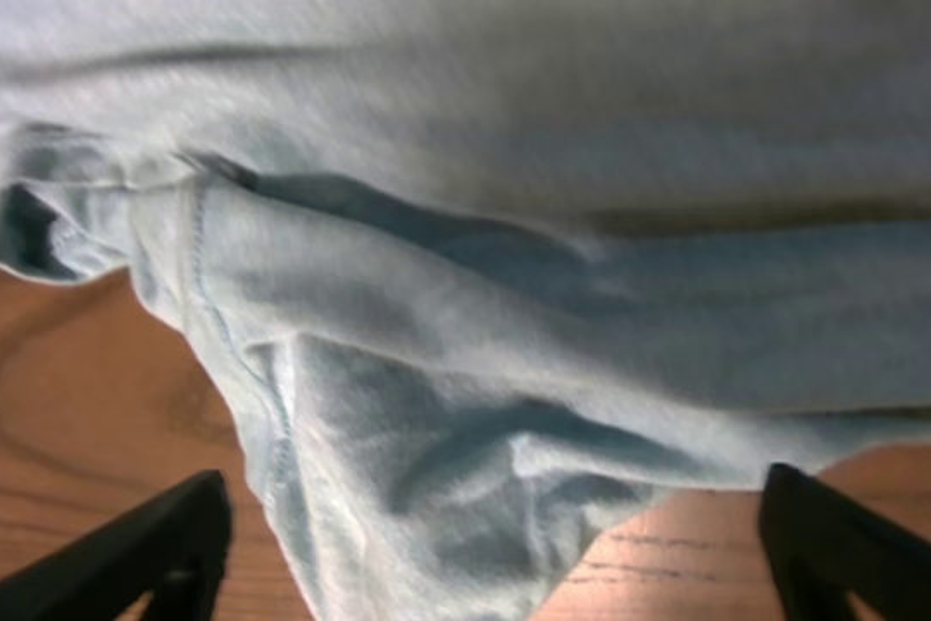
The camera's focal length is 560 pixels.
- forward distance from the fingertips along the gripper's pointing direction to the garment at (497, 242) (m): 0.06
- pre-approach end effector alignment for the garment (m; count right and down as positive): +0.00, -0.03
